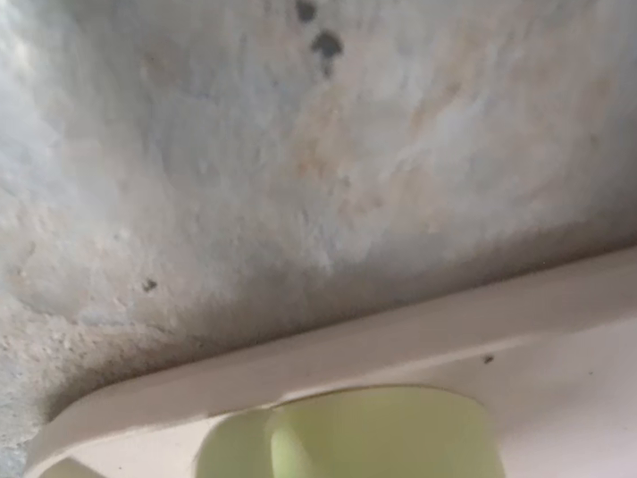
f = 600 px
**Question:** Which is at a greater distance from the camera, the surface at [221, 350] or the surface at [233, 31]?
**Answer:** The surface at [221, 350]

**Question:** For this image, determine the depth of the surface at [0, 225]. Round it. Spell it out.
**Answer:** Eight centimetres

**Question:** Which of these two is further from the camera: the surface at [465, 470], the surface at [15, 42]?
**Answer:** The surface at [465, 470]

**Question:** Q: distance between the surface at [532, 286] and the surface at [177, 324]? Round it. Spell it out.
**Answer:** Six centimetres

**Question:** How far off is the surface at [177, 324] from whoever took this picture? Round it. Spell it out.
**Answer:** Eleven centimetres

